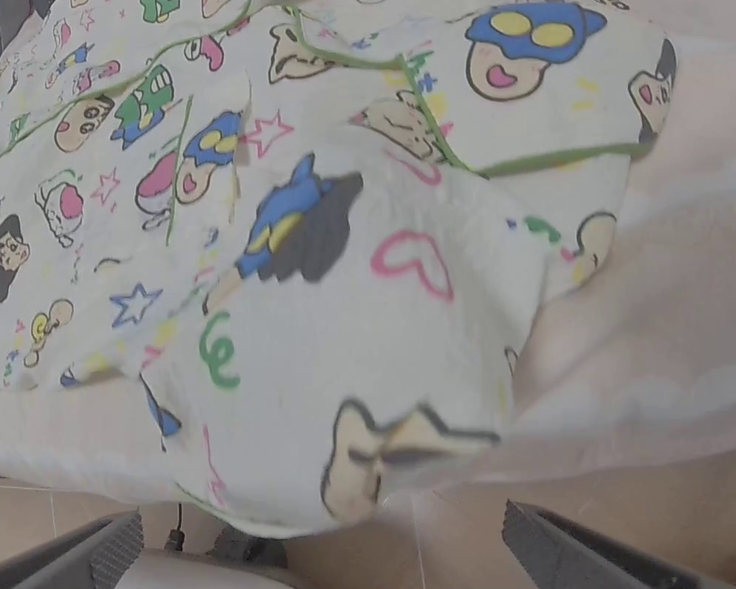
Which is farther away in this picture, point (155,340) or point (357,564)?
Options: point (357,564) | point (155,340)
point (357,564)
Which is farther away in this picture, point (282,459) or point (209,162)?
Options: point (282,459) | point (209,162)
point (209,162)
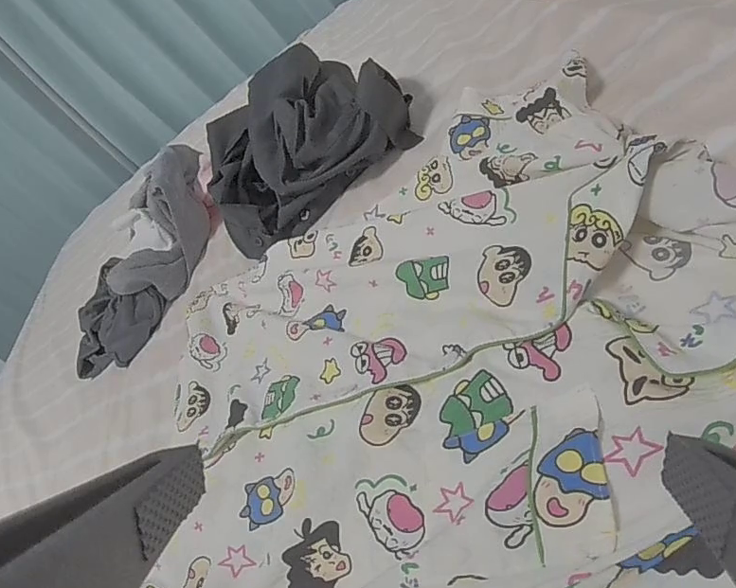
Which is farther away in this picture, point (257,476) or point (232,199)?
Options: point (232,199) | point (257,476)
point (232,199)
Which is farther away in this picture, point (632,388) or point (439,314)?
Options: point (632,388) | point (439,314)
point (439,314)
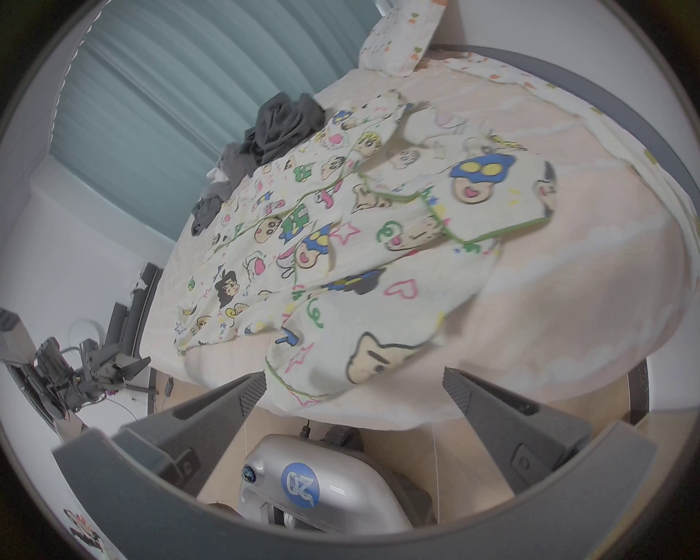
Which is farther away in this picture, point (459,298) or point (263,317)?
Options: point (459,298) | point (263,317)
point (263,317)
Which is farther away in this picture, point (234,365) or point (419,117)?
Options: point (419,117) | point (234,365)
point (234,365)
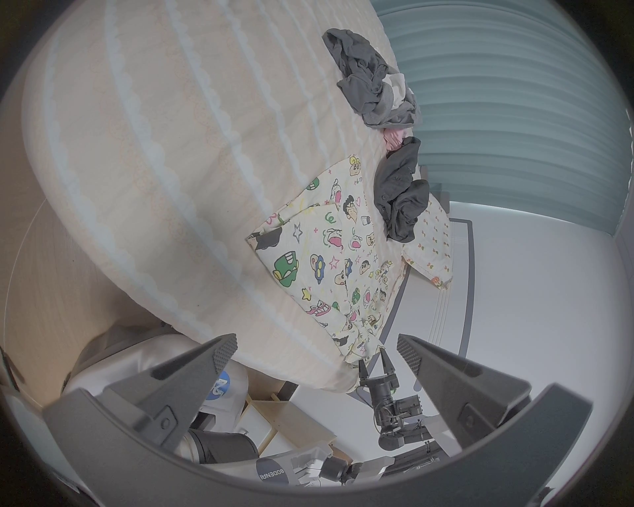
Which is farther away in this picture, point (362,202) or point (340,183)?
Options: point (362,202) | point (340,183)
point (362,202)
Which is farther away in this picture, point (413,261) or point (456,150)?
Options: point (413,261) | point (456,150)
point (456,150)
